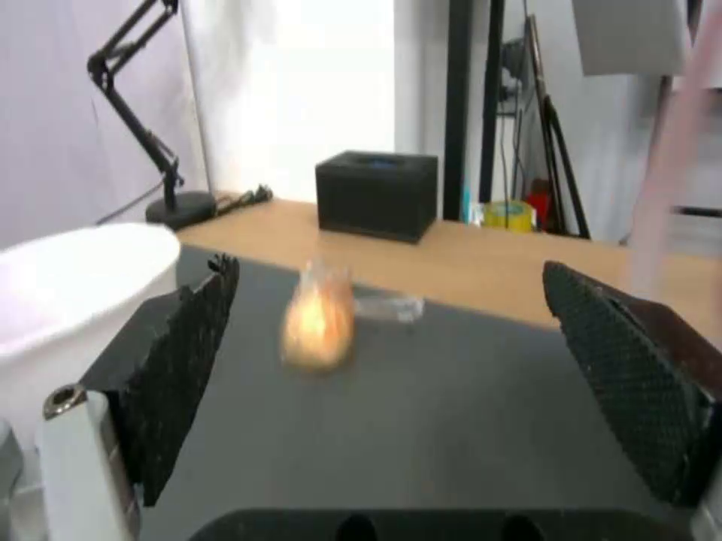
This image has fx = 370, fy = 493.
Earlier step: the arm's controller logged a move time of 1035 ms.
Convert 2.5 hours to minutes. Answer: 150 minutes
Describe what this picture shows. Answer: A gripper's two dark, textured fingers are open over a dark grey surface holding a small orange item in clear plastic, with a white container on the left and a lamp and a black box behind.
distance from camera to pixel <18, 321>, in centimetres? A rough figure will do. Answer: 41 cm
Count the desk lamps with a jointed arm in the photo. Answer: There is one desk lamp with a jointed arm.
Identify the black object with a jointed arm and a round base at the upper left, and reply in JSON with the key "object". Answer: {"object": "desk lamp"}
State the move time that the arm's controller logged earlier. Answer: The logged move time was 1035 ms.
